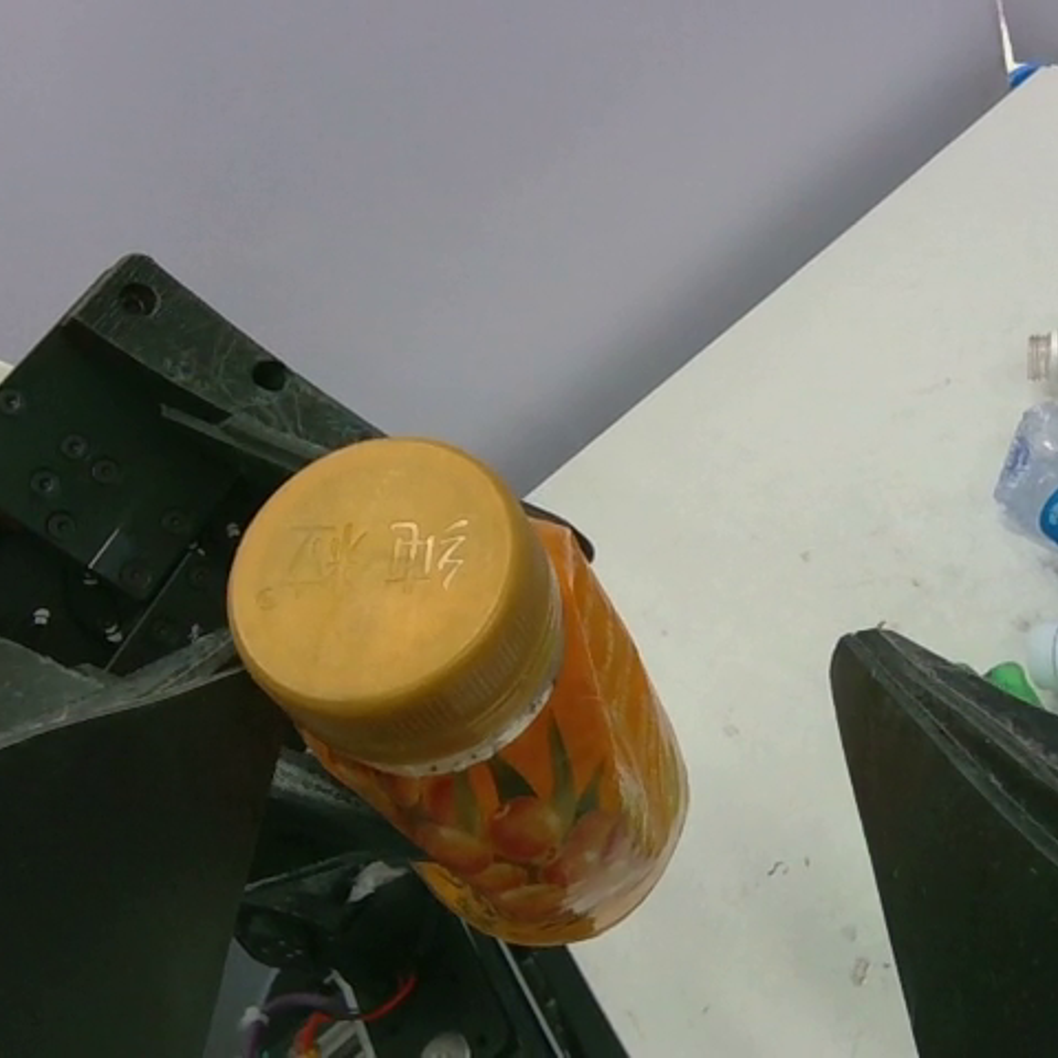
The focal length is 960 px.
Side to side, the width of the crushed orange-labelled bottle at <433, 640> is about 4.7 centimeters.
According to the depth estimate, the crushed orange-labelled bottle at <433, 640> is 11.1 centimeters from the camera.
